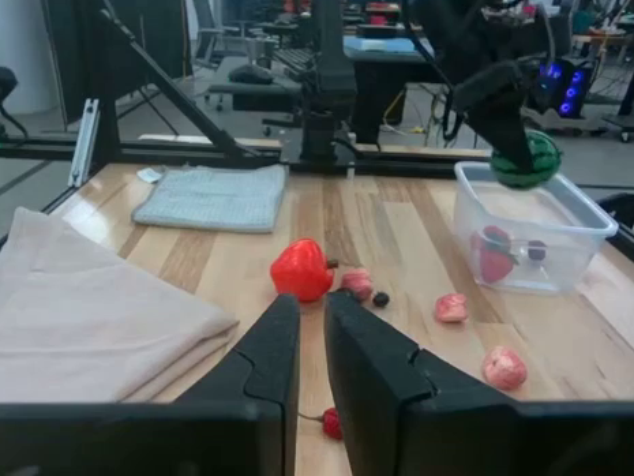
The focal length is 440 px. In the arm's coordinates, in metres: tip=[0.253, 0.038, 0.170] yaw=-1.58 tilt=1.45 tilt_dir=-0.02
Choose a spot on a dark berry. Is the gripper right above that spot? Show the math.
Dark berry: at (381, 299)
Going straight down, the gripper lands: below the picture
Offset right in the picture ~ 0.106 m
Offset up in the picture ~ 0.252 m
Picture right, in the arm's axes = (cos(yaw), sin(yaw)) = (cos(-1.58), sin(-1.58)) = (-0.009, -1.000)
Picture up, in the arm's axes = (-sin(yaw), cos(yaw)) = (1.000, -0.009)
Move = offset right * picture right + offset up * picture up = 0.106 * (-0.009, -1.000) + 0.252 * (1.000, -0.009) = (0.251, -0.108) m
Goal = tip + move = (0.253, 0.038) + (0.251, -0.108) = (0.504, -0.070) m
Length of the move = sqrt(0.251**2 + (-0.108)**2) = 0.273 m
Lined up (within 0.02 m)? 0.273 >= 0.02, so no
